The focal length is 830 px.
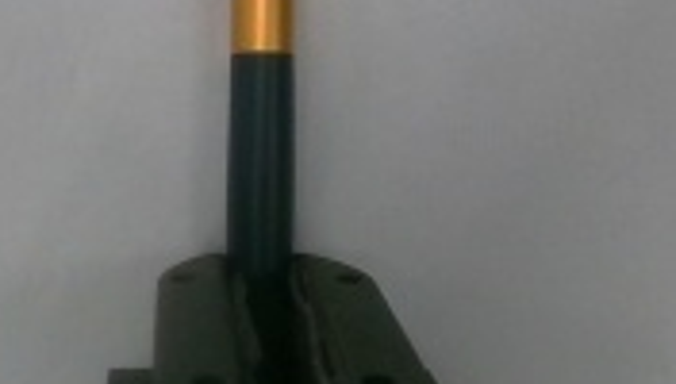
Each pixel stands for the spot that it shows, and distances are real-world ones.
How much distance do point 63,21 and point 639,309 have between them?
0.268 feet

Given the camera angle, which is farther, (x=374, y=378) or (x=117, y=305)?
(x=117, y=305)

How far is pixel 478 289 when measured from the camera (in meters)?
0.111

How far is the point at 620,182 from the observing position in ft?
0.372

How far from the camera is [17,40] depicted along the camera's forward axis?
0.098 m

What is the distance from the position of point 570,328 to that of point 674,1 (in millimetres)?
42

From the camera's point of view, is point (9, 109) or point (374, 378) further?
point (9, 109)

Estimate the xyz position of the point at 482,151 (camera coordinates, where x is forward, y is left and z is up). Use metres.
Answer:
(0.110, -0.017, 0.005)

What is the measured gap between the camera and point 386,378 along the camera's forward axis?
0.075 metres

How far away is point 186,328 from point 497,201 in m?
0.050

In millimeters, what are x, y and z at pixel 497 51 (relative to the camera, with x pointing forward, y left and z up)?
(109, -19, 17)

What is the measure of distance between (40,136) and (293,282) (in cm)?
3.7

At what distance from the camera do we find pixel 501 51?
4.31 inches

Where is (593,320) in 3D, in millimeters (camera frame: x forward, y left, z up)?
(114, -32, -17)

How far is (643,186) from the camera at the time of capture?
4.49 inches

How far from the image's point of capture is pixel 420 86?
10.8 centimetres

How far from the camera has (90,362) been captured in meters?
0.102

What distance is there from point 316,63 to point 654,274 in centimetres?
5.1

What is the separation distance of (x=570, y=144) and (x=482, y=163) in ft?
0.037

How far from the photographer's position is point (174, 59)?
0.102 metres
